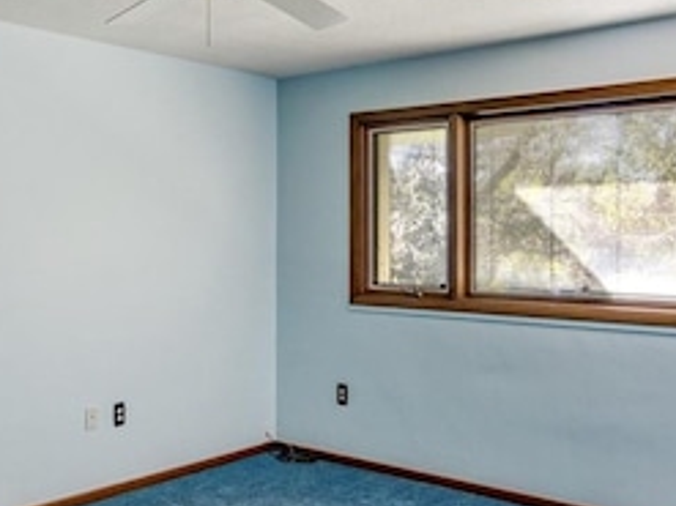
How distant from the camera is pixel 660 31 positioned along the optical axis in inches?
156

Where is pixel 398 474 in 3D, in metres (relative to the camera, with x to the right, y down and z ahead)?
(0.31, 1.20, 4.76)

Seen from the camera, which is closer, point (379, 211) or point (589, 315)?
point (589, 315)

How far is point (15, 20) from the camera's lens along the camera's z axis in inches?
150

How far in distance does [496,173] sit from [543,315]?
78 centimetres

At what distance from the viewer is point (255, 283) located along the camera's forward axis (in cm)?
520

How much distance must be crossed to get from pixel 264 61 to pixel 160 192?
910 mm

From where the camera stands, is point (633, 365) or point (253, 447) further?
point (253, 447)

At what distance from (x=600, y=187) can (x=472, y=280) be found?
0.80m

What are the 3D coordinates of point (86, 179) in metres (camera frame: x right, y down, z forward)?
(-1.24, -0.36, 4.23)

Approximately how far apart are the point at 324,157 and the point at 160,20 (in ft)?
5.05

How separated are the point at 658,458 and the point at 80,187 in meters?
2.93

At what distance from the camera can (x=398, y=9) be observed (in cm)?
368

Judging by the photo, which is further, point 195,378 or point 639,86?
point 195,378

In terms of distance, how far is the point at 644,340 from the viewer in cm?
403

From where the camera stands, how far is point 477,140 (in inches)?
183

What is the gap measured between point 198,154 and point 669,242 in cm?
241

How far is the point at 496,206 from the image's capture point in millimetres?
4593

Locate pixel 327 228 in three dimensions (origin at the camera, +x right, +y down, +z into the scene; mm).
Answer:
(-76, -139, 5112)

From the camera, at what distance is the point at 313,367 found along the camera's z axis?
516 cm

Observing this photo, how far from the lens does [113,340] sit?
4.37 m
